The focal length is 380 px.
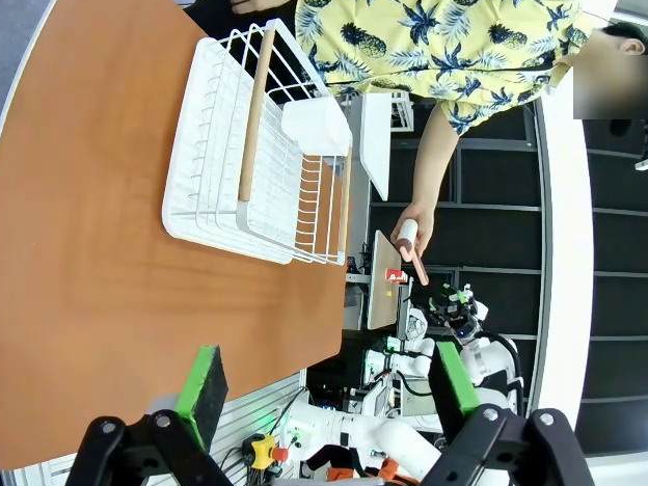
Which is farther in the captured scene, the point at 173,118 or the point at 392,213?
the point at 392,213

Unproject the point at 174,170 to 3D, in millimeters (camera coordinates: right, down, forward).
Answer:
(-195, -95, 462)

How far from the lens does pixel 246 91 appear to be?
0.64m

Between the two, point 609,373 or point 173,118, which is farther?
point 609,373

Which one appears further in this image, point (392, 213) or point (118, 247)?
point (392, 213)

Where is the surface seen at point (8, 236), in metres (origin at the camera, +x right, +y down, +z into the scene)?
(-0.277, -0.007, 0.248)

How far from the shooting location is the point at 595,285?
2.56 metres

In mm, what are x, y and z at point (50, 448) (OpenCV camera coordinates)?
(-278, 207, 267)

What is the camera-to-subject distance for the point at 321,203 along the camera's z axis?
105.7 cm

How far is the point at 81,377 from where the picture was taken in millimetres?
324

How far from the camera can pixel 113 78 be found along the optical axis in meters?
0.35

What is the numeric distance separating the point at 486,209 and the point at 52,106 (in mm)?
3183

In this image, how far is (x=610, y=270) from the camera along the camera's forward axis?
2528 mm

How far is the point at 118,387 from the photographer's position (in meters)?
0.38

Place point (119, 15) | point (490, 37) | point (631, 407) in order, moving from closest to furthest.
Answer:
point (119, 15)
point (490, 37)
point (631, 407)

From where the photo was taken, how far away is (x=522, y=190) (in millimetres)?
2919

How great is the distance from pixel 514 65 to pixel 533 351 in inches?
108.51

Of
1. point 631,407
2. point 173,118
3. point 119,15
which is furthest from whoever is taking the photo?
point 631,407

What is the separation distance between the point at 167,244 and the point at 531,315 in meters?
3.06

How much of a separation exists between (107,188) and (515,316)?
3123 mm

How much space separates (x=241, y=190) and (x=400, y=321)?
2.39 meters

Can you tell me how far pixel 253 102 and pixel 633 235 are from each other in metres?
3.46

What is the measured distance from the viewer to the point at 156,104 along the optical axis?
1.400 feet
